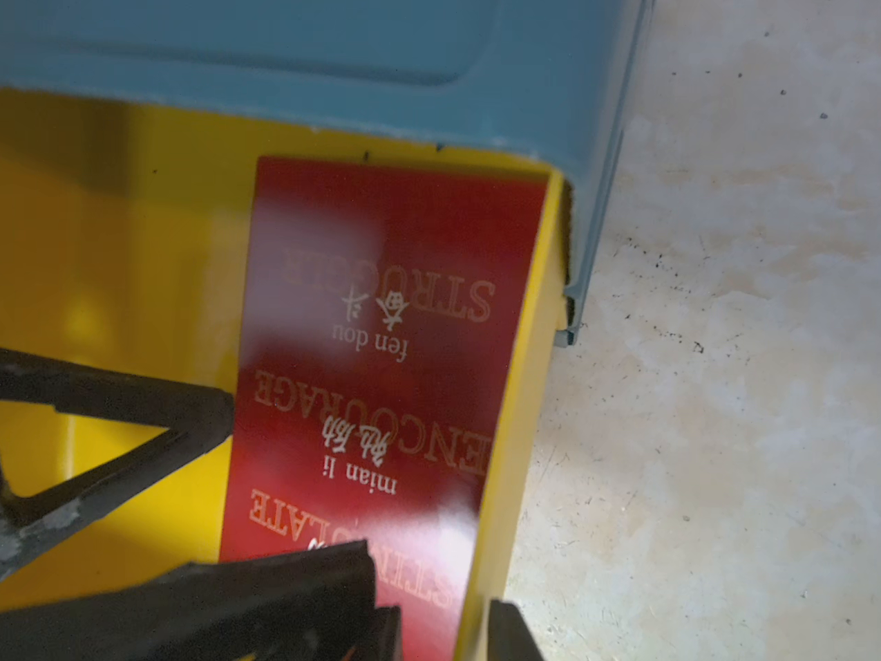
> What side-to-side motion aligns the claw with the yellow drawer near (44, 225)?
14.3 centimeters to the left.
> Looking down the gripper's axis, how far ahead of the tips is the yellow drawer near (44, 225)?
9.9 centimeters.
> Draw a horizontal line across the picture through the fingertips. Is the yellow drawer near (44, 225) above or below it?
Above.
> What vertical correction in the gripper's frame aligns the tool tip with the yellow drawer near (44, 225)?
5.1 centimeters up.
